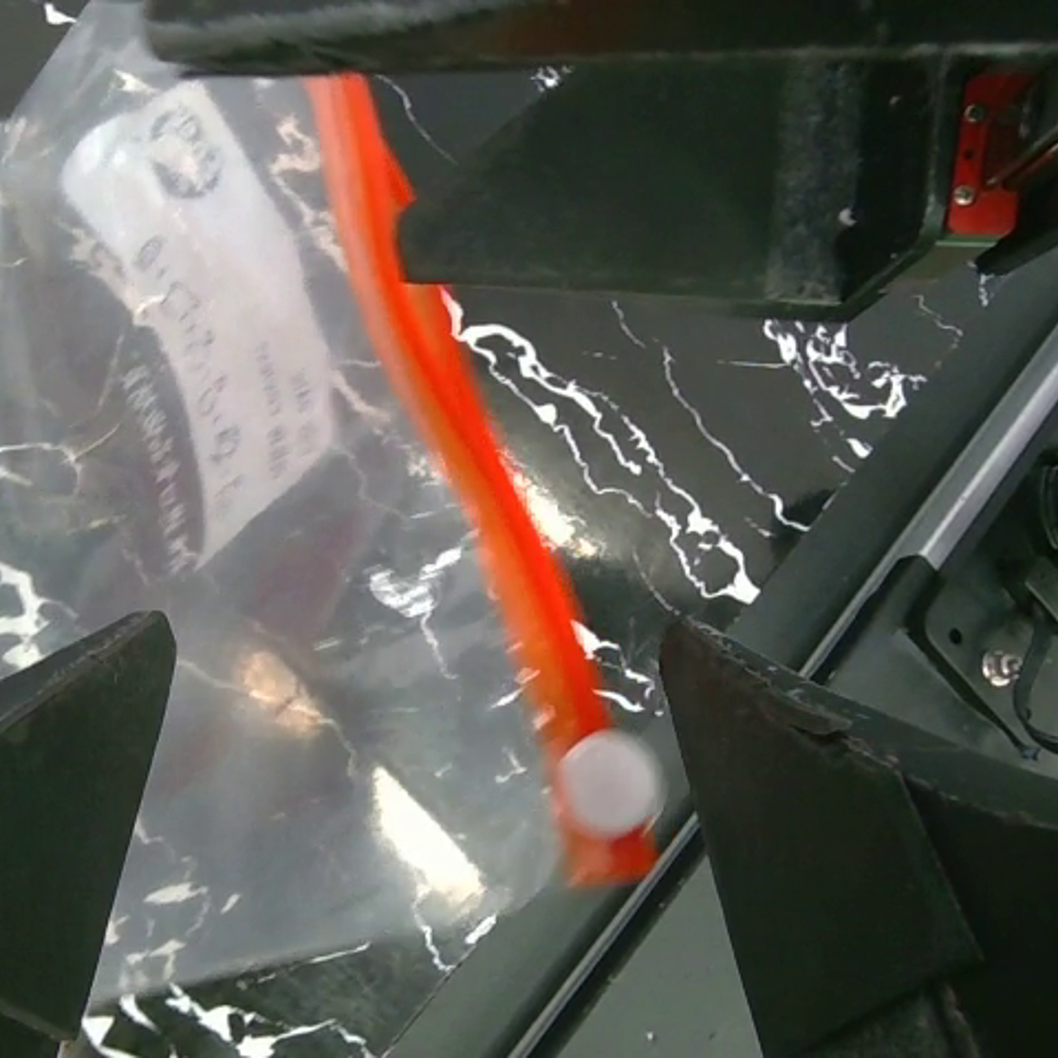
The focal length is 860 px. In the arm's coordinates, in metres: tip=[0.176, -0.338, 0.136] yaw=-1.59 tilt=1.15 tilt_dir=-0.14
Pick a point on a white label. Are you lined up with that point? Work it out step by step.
White label: pixel (164, 186)
Spot straight below the gripper: (310, 702)
Error right in the image ≈ -0.059 m
Error up in the image ≈ 0.168 m
Image right, in the arm's axes = (cos(yaw), sin(yaw)) = (cos(-1.59), sin(-1.59)) = (-0.019, -1.000)
Image up, in the arm's axes = (-sin(yaw), cos(yaw)) = (1.000, -0.019)
Move = error right × image right + error up × image up = -0.059 × (-0.019, -1.000) + 0.168 × (1.000, -0.019) = (0.169, 0.056) m
New position = tip + move = (0.176, -0.338) + (0.169, 0.056) = (0.345, -0.282) m
Length of the move = √(0.169² + 0.056²) = 0.178 m
Lined up (within 0.02 m)? 0.178 ≥ 0.02, so no
